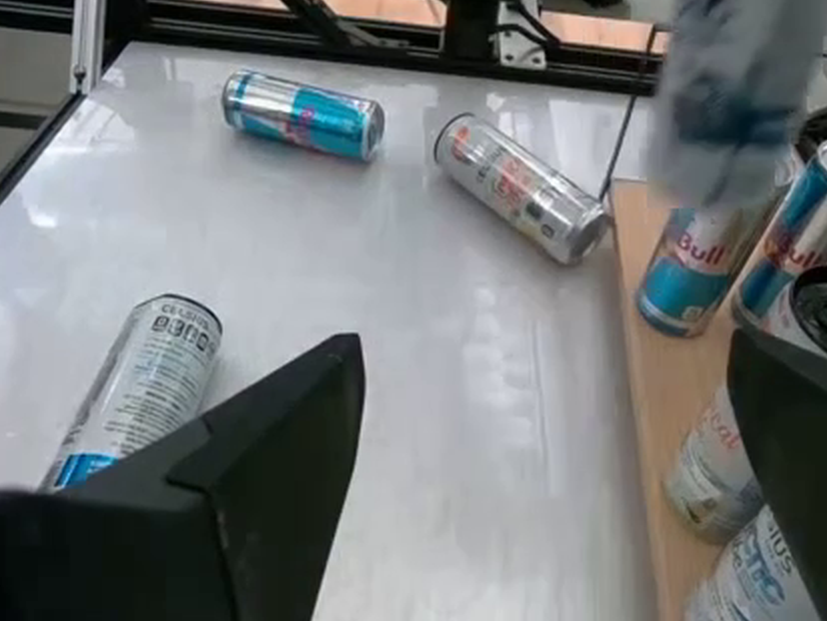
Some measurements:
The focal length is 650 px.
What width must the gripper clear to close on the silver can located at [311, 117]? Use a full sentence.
The silver can located at [311, 117] has a width of 52 millimetres.

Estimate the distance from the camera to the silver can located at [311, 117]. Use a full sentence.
In camera coordinates, the silver can located at [311, 117] has a depth of 556 millimetres.

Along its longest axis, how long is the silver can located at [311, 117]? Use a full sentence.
Along its longest axis, the silver can located at [311, 117] measures 142 millimetres.

